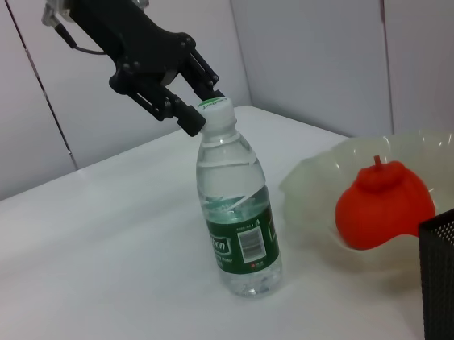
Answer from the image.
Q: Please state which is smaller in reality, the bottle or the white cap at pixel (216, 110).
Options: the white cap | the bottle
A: the white cap
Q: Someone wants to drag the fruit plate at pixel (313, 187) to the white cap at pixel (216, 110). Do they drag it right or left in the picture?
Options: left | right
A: left
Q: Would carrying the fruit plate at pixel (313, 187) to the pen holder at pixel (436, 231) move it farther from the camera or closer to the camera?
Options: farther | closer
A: closer
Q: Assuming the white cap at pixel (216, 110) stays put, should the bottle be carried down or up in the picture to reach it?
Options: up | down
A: up
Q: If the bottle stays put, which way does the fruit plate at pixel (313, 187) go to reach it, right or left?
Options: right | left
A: left
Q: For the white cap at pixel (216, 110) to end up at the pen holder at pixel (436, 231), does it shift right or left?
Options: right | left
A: right
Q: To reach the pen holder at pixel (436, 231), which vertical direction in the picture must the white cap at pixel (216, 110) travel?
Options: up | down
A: down
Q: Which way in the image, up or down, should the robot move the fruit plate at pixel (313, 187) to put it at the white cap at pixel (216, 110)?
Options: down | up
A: up
